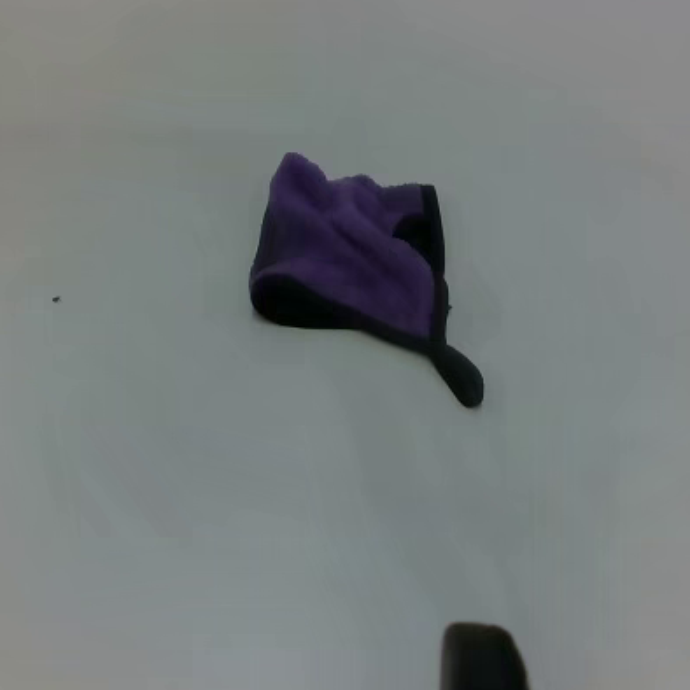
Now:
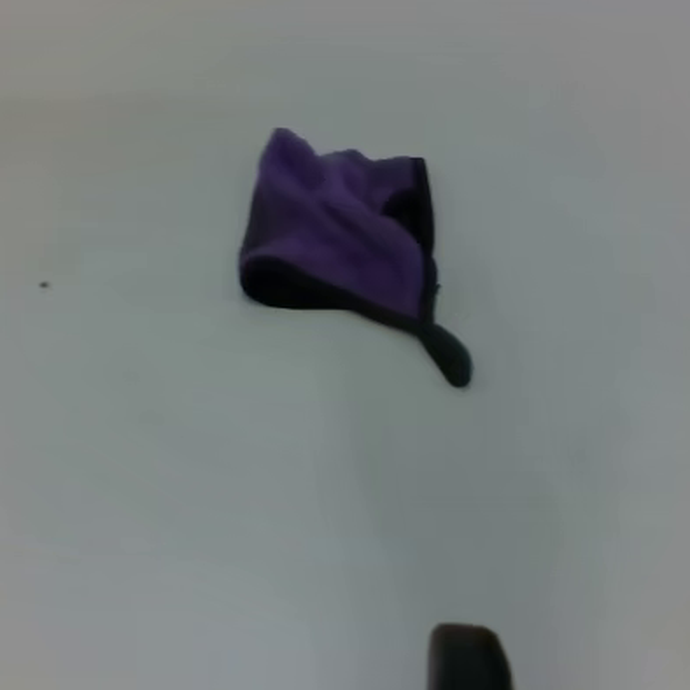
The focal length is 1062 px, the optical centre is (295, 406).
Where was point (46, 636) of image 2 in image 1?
[49, 645]
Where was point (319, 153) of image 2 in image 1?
[330, 178]
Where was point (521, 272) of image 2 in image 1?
[531, 296]
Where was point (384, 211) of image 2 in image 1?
[395, 233]
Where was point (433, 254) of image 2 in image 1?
[444, 276]
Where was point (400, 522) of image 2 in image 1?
[409, 538]
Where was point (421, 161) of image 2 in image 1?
[431, 189]
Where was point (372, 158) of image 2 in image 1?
[382, 185]
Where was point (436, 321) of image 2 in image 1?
[448, 342]
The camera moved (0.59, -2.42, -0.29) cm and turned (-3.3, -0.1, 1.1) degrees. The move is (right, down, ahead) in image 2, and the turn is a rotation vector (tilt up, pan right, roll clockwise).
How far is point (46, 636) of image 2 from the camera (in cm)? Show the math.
In image 1: (49, 645)
Lens distortion: small
Corrected for the turn = (49, 645) rotated by (3.3, 0.1, -1.1) degrees = (58, 586)
Disparity in y = 586 − 636 = -50 px
Pixels from centre = 586 − 406 = 180 px
Depth = (focal length × move down − pixels from centre × move ahead) ÷ disparity = (1062 × (-2.42) − 180 × (-0.29)) ÷ (-50) = (-2570.04 − (-52.2)) ÷ (-50) = -2517.84 ÷ (-50) = 50.4 cm
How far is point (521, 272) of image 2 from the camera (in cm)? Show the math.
In image 1: (531, 296)
Lens distortion: small
Corrected for the turn = (531, 296) rotated by (3.3, 0.1, -1.1) degrees = (532, 229)
Disparity in y = 229 − 272 = -43 px
Pixels from centre = 229 − 406 = -177 px
Depth = (focal length × move down − pixels from centre × move ahead) ÷ disparity = (1062 × (-2.42) − (-177) × (-0.29)) ÷ (-43) = (-2570.04 − 51.33) ÷ (-43) = -2621.37 ÷ (-43) = 61.0 cm
